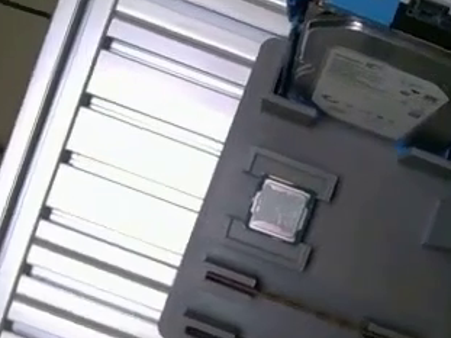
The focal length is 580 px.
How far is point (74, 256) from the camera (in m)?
0.38
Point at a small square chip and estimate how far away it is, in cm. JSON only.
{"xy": [279, 213], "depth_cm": 35.6}
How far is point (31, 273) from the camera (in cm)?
38.0
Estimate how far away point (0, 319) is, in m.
0.38
